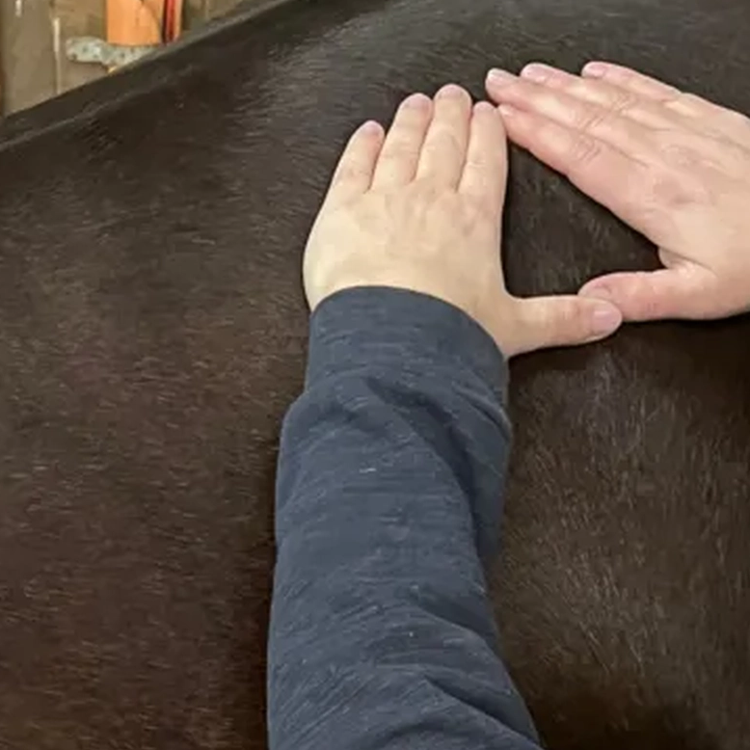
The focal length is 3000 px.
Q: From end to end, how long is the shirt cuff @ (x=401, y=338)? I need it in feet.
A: I'd put the shirt cuff @ (x=401, y=338) at 0.3 ft.
